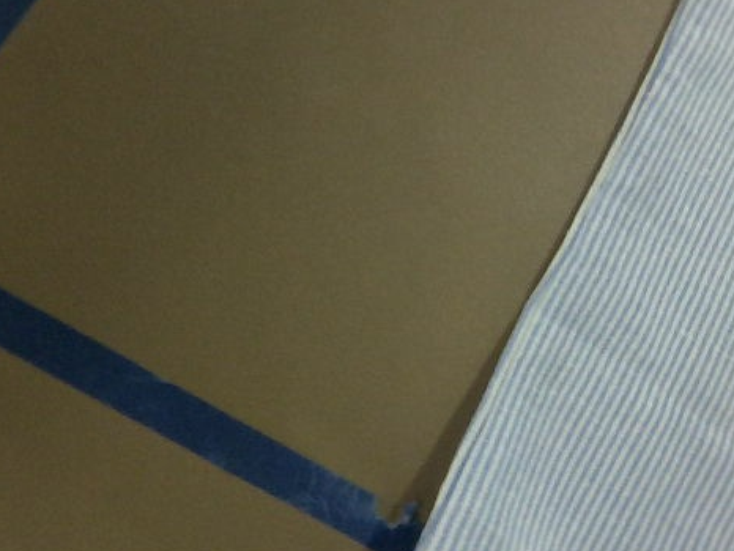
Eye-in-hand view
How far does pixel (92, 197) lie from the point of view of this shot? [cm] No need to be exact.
16 centimetres
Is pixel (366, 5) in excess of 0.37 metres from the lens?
Nope
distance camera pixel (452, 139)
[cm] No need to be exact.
17 centimetres
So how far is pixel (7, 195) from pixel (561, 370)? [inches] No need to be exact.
5 inches
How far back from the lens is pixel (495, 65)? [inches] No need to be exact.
7 inches
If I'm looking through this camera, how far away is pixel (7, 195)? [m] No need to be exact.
0.15 metres
